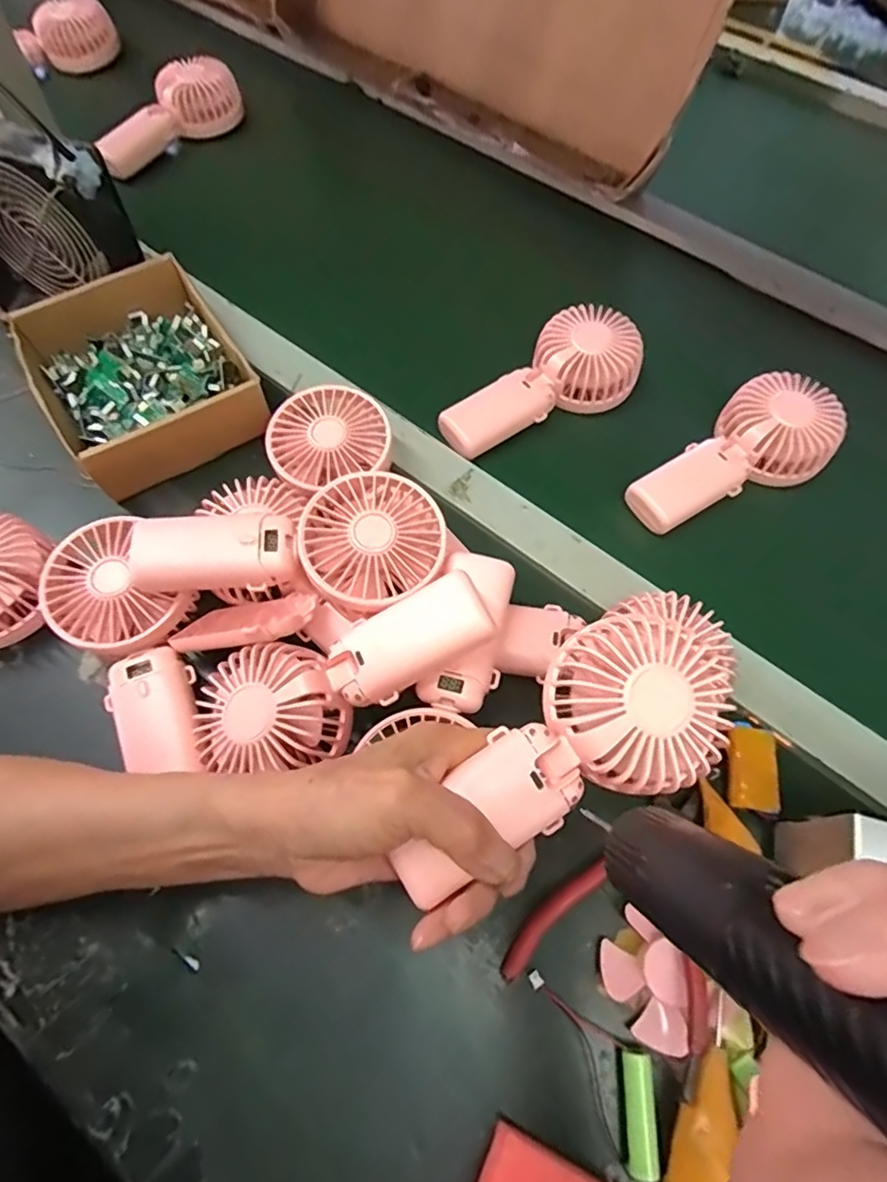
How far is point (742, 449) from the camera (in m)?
0.427
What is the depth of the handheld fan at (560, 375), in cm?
47.8
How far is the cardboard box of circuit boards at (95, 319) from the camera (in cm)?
46.0
